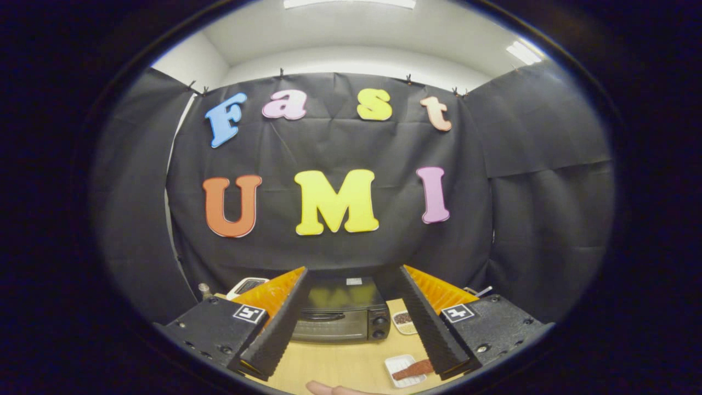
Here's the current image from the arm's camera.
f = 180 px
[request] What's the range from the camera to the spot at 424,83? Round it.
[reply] The distance from the camera to the spot at 424,83 is 92 cm.
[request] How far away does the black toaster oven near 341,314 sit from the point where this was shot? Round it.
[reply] Along the camera's viewing axis, the black toaster oven near 341,314 is 33 cm out.
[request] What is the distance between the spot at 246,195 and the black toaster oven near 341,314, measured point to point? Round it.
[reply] The actual distance between the spot at 246,195 and the black toaster oven near 341,314 is close to 64 cm.
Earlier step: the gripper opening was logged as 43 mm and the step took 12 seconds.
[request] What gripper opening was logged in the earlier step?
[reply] 43 mm
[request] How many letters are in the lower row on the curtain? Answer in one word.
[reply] Three
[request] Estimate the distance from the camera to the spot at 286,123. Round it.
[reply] The spot at 286,123 lies at roughly 73 cm from the camera.
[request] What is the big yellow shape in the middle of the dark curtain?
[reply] It is a large yellow letter M.
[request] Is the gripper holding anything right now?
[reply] No, its jaws are open and empty.
